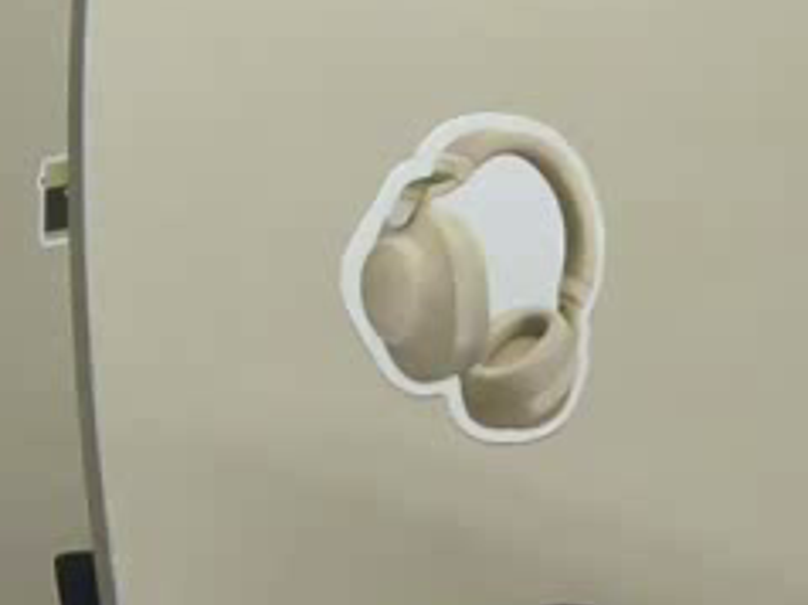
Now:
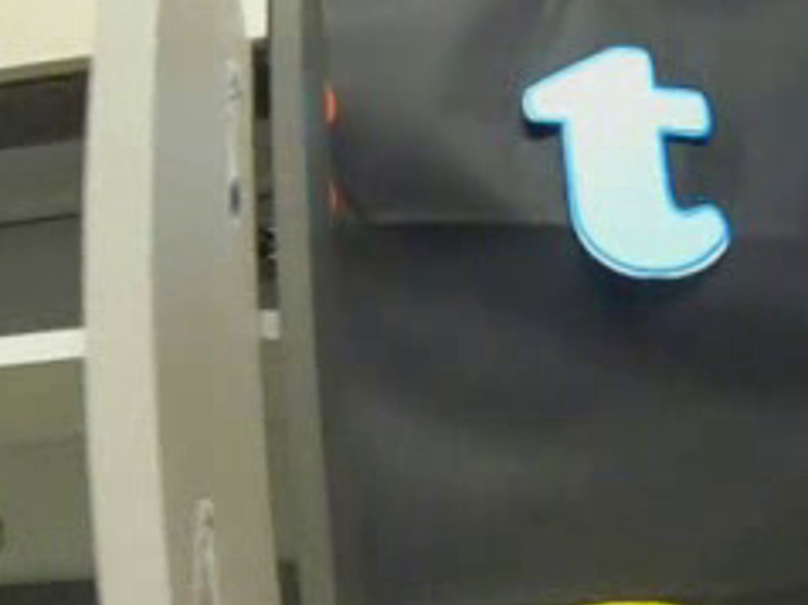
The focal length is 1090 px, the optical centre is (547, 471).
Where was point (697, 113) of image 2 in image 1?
out of view
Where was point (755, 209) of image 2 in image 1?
out of view
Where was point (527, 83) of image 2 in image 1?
out of view
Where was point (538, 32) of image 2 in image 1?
out of view
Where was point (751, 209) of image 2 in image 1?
out of view
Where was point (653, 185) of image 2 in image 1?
out of view
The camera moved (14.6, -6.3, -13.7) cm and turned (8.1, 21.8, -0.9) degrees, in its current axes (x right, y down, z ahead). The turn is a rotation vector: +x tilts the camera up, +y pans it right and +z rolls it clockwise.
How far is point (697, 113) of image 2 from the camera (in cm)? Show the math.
Same point in image 1: out of view, so can't triangulate
Depth by eye ≈ 110.1 cm
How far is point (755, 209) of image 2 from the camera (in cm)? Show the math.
Same point in image 1: out of view, so can't triangulate
Depth by eye ≈ 111.3 cm
